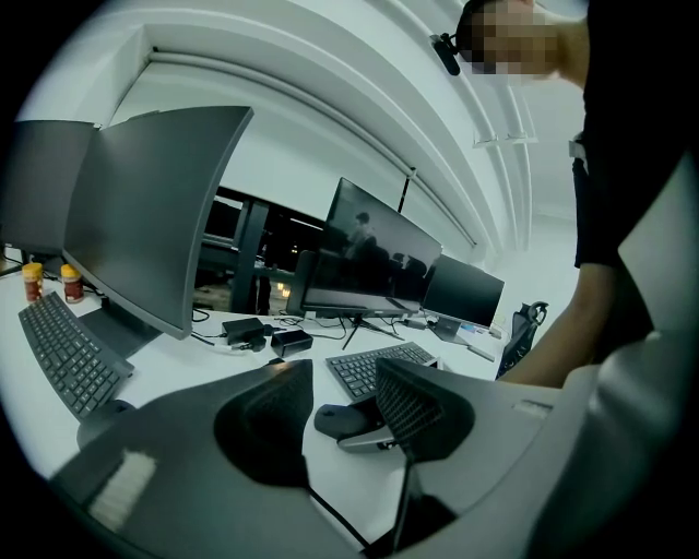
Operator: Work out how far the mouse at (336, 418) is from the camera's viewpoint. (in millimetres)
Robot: Around 225 millimetres.
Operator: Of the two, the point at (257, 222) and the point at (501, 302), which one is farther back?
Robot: The point at (501, 302).
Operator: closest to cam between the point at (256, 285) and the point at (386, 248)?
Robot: The point at (386, 248).
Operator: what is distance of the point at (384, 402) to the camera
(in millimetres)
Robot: Around 86 millimetres.
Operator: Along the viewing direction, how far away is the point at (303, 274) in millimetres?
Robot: Around 523 millimetres.
